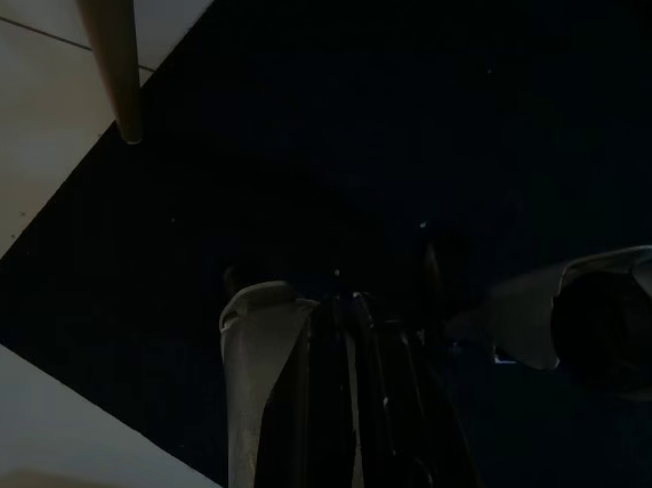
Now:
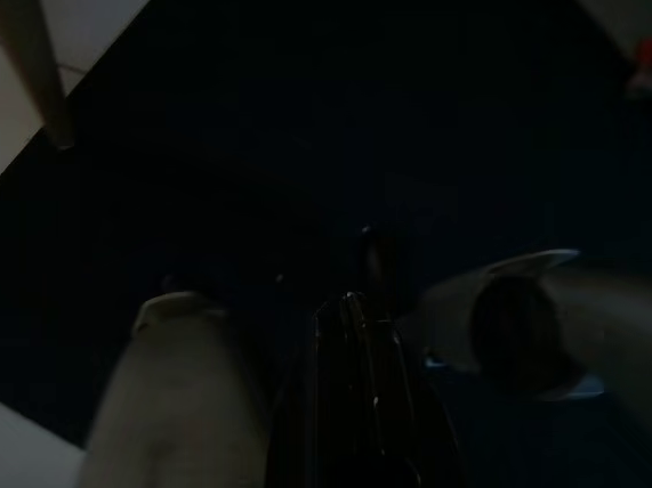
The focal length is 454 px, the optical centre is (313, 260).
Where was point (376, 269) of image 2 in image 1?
[434, 267]
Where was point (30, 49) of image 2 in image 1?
[121, 46]
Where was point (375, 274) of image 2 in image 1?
[433, 271]
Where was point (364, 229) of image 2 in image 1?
[423, 226]
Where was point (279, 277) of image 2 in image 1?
[337, 273]
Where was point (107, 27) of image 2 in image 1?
[176, 26]
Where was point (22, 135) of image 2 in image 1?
[95, 130]
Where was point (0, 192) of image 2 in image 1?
[74, 184]
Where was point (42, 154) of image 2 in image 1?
[113, 148]
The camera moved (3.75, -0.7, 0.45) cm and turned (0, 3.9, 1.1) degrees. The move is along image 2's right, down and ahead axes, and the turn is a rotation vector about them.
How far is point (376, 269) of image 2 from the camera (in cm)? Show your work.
Match in image 1: (434, 267)
Lens distortion: small
Corrected for the turn = (434, 267) rotated by (0, -3.9, -1.1) degrees = (402, 265)
Parallax in x = 402 − 376 = 26 px
Pixels from centre = 402 − 313 = 89 px
Depth = (focal length × move right − pixels from centre × move ahead) ÷ parallax = (454 × 3.75 − 89 × 0.45) ÷ 26 = (1702.5 − 40.05) ÷ 26 = 1662.45 ÷ 26 = 63.9 cm
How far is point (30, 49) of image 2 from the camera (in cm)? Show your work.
Match in image 1: (121, 46)
Lens distortion: too large to triangulate
Depth by eye ≈ 35.4 cm
